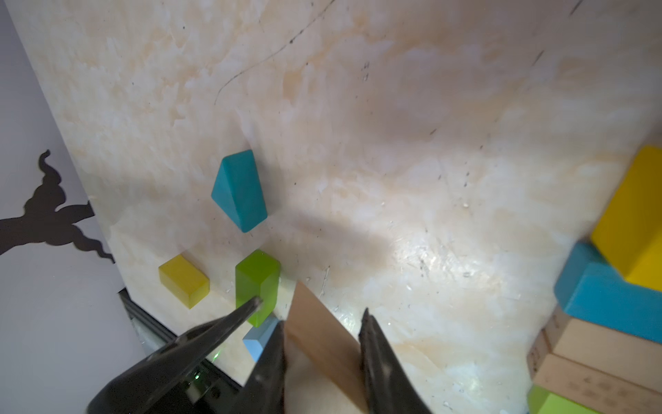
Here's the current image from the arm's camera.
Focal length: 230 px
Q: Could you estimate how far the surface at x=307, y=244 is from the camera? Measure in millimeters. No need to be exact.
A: Judging by eye, the surface at x=307, y=244 is 197mm from the camera.
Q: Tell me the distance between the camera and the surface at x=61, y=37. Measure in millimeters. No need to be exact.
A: Looking through the camera, the surface at x=61, y=37 is about 275mm away.
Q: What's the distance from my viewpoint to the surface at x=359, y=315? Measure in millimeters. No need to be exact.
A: The surface at x=359, y=315 appears at a camera distance of 197mm.
